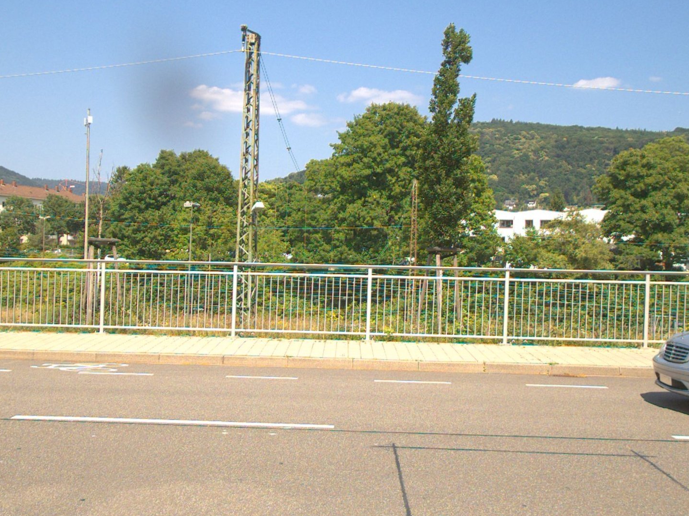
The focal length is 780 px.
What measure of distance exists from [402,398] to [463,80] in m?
8.84

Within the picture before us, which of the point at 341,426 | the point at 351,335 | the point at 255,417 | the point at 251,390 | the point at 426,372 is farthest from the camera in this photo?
the point at 351,335

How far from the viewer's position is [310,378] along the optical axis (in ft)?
33.7

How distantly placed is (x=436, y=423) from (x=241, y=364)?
5.24 m

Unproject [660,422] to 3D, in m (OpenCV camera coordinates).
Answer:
(3.08, 1.53, 7.69)

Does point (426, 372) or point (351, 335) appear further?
point (351, 335)

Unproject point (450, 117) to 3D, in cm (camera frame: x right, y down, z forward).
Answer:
(212, -268, 1560)

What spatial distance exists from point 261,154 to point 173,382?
20.4 m

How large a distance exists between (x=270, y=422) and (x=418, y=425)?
1376mm

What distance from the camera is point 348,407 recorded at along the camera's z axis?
8.10 meters

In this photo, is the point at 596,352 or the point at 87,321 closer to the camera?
the point at 596,352

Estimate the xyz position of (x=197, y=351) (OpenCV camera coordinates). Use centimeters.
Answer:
(-231, 141, 1216)

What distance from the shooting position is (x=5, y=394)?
335 inches

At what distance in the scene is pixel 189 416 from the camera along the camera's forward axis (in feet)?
24.3

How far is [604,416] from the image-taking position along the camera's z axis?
7.96m

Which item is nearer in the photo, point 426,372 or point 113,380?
point 113,380

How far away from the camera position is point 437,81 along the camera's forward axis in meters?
15.8

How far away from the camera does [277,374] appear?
35.0 ft

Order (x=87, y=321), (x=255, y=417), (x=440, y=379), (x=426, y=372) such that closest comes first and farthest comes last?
1. (x=255, y=417)
2. (x=440, y=379)
3. (x=426, y=372)
4. (x=87, y=321)

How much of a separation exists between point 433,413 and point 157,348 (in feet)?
19.8

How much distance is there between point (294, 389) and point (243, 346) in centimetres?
367

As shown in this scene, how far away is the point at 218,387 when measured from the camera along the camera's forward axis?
9.27 meters

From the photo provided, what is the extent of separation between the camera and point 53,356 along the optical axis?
1200cm
